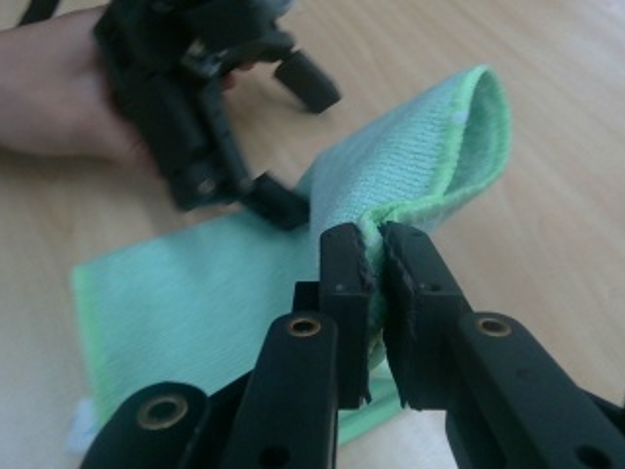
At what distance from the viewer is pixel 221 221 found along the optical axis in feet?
0.79

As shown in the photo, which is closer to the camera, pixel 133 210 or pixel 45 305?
pixel 45 305

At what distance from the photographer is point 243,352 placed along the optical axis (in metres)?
0.20

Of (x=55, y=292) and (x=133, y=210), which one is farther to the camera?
(x=133, y=210)

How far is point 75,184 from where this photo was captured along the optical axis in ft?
0.83

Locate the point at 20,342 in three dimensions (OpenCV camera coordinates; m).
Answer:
(-0.137, 0.051, 0.206)

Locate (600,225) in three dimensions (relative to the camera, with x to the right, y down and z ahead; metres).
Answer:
(0.170, -0.005, 0.241)

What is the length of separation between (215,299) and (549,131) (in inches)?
9.52

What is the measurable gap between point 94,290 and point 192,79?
116 mm

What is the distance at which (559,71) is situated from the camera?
31.2cm

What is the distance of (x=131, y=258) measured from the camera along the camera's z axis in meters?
0.23

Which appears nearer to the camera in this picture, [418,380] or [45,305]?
[418,380]

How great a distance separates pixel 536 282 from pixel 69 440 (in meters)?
0.23

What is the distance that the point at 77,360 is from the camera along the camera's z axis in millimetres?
201

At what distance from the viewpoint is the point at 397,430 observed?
0.18 metres

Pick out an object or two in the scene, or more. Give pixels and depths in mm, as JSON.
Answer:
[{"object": "cloth", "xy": [213, 301], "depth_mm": 216}]

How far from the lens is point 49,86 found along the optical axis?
0.685 feet

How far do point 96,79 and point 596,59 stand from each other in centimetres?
35.2
